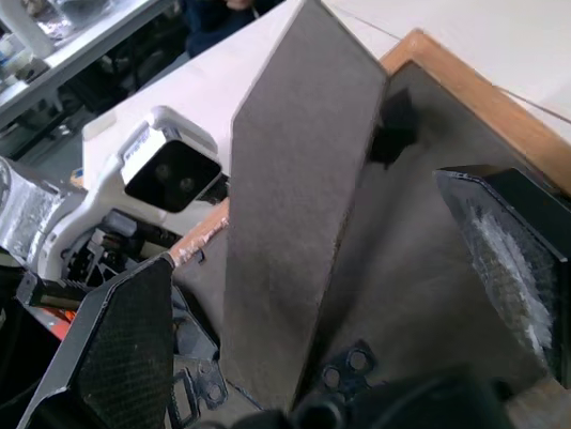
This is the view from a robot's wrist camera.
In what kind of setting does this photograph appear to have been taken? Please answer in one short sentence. It appears to have been taken in a workshop or laboratory with work tables.
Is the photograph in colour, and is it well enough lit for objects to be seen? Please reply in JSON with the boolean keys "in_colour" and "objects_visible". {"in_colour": true, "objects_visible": true}
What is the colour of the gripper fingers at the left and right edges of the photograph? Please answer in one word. Black
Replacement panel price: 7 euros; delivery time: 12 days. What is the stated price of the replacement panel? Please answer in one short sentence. The replacement panel is priced at 7 euros.
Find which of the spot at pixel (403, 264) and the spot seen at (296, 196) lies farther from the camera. the spot at pixel (403, 264)
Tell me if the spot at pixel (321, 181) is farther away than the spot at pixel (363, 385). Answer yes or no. no
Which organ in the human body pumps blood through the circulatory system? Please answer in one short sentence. The heart pumps blood through the circulatory system.
